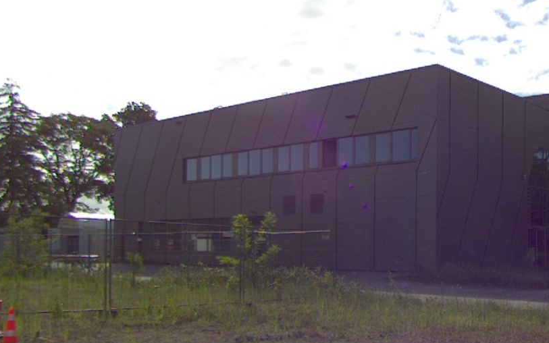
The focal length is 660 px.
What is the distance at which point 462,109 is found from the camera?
34093 mm

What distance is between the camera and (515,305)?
1421cm

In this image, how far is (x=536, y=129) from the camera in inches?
1578

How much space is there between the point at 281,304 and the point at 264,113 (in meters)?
27.9

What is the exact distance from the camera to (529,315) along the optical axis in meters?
12.9

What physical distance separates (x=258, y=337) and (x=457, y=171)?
999 inches

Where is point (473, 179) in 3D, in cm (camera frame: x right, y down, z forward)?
(1058, 30, 3460)

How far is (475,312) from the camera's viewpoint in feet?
44.1

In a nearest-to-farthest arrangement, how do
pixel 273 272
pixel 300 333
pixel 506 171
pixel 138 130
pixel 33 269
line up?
pixel 300 333, pixel 273 272, pixel 33 269, pixel 506 171, pixel 138 130

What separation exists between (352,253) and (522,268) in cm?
1197

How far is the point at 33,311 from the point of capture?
13.1m

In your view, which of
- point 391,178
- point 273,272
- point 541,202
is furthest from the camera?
point 541,202

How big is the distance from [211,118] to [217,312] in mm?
32183

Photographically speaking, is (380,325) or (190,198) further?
(190,198)

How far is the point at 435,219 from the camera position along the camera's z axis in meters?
31.9

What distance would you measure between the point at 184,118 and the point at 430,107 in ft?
66.4

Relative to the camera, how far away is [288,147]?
4169cm

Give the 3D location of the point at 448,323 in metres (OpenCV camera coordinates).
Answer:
(3.27, 2.73, 12.07)

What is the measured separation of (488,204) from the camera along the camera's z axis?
35.4 metres

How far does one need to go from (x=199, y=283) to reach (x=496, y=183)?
21.5 meters

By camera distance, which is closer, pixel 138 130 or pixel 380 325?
pixel 380 325

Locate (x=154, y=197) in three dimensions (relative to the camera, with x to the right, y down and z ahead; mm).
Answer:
(-8418, 1846, 49853)

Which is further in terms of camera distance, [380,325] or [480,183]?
[480,183]
